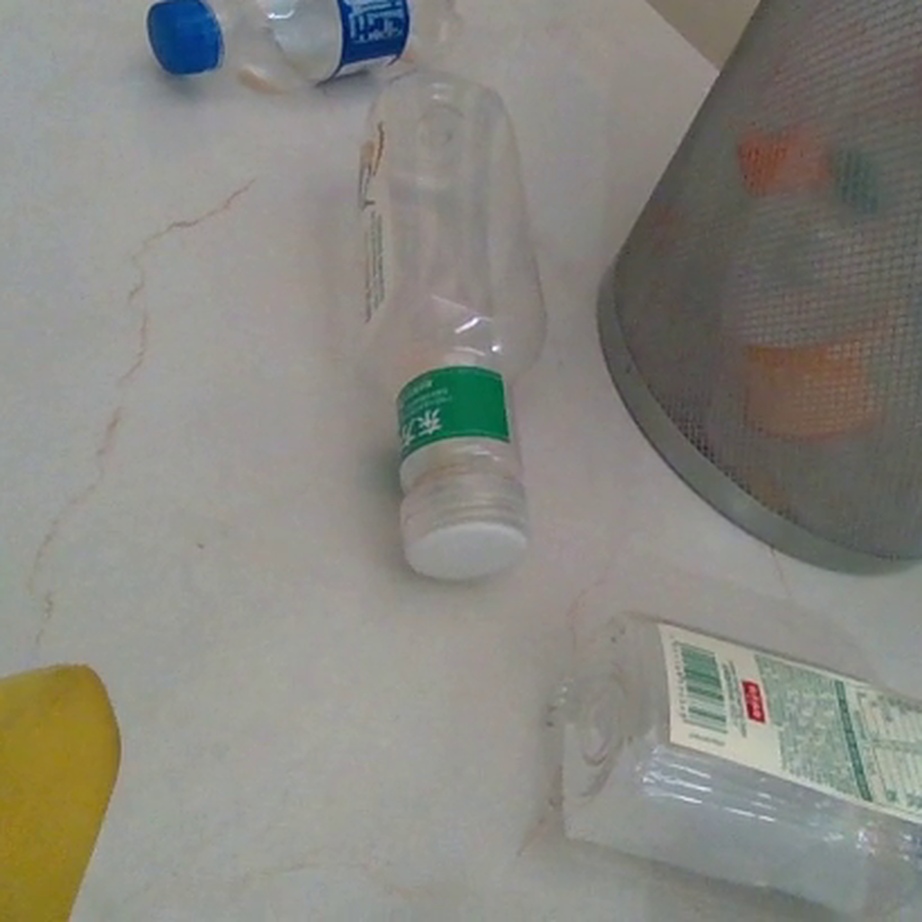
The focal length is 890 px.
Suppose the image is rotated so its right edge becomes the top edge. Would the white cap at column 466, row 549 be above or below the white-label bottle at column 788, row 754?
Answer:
Below.
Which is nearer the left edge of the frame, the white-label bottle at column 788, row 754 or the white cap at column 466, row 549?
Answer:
The white cap.
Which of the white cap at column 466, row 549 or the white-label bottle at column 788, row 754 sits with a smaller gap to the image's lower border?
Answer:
The white-label bottle.
